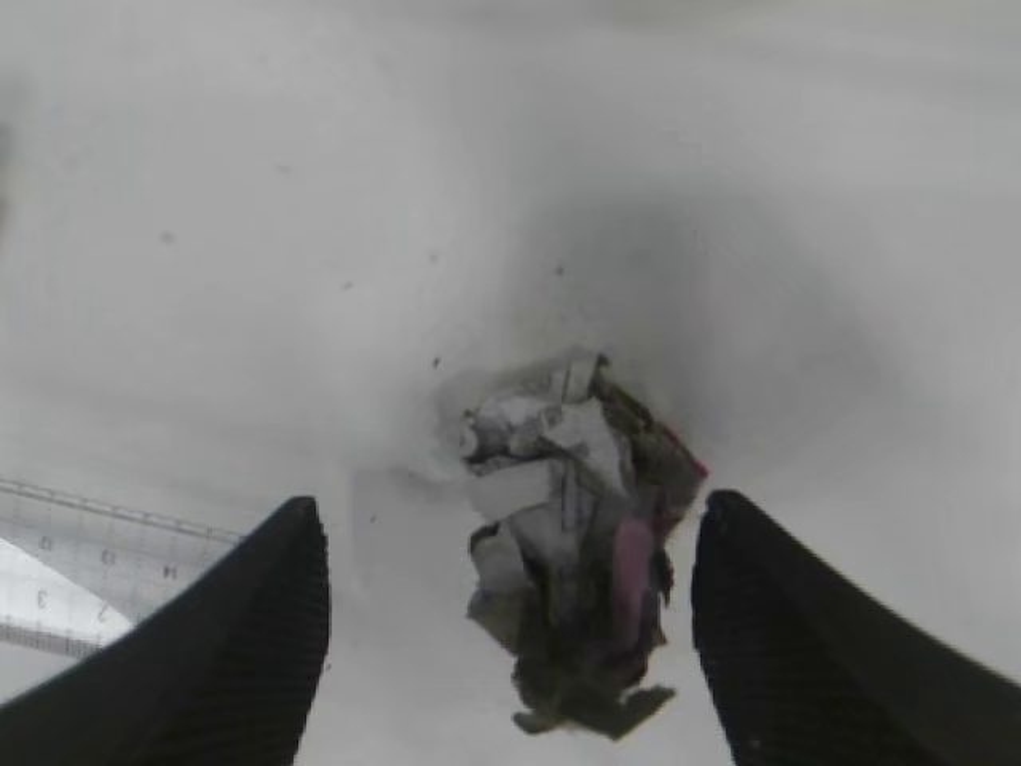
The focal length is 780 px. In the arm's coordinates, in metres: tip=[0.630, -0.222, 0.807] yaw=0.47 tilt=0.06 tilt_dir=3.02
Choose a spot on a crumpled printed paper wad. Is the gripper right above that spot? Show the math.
Crumpled printed paper wad: at (567, 535)
Spot straight below the gripper: (505, 516)
Gap right in the image ≈ 0.009 m
Gap up in the image ≈ 0.008 m (as if seen from straight overhead; perspective puts the point's pixel below the landing spot)
Image right, in the arm's axes = (cos(yaw), sin(yaw)) = (cos(0.47), sin(0.47)) = (0.892, 0.453)
Image up, in the arm's axes = (-sin(yaw), cos(yaw)) = (-0.453, 0.892)
Move = gap right * image right + gap up * image up = 0.009 * (0.892, 0.453) + 0.008 * (-0.453, 0.892) = (0.004, 0.011) m
Target = tip + move = (0.630, -0.222) + (0.004, 0.011) = (0.634, -0.211) m
Length of the move = sqrt(0.004^2 + 0.011^2) = 0.012 m
Lined up (within 0.02 m)? 0.012 < 0.02, so yes
